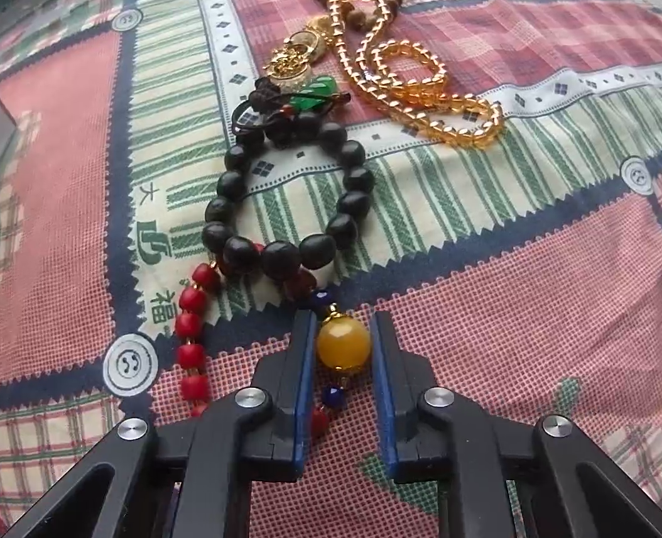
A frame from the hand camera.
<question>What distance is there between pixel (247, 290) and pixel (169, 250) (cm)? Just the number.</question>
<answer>3.6</answer>
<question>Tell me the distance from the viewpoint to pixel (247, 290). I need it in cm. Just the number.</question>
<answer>13.5</answer>
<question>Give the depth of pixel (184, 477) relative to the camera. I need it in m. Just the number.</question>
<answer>0.059</answer>
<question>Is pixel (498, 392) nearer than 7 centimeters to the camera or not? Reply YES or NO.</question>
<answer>NO</answer>
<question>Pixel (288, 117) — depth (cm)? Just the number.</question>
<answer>15.5</answer>
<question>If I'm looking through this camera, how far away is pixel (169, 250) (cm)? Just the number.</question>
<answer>14.1</answer>
